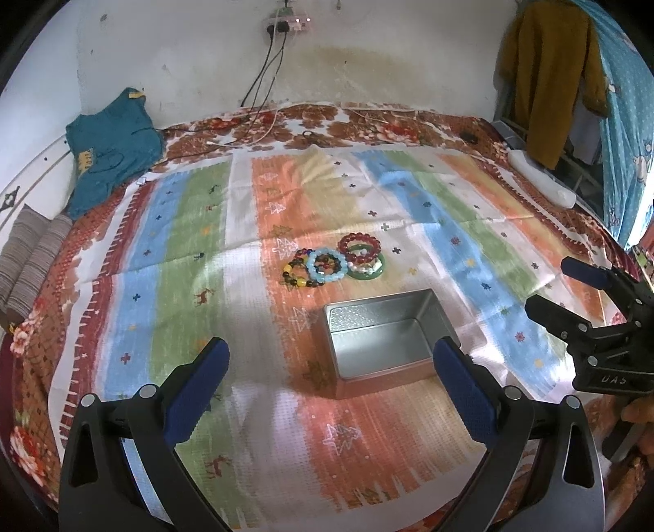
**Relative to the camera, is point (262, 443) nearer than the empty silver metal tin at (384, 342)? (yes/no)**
Yes

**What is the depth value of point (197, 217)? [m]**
About 0.46 metres

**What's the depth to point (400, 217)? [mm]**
About 505 millimetres

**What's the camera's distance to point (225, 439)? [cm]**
About 21 centimetres

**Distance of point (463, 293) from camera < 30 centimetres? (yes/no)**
No

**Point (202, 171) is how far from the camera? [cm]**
About 60 centimetres

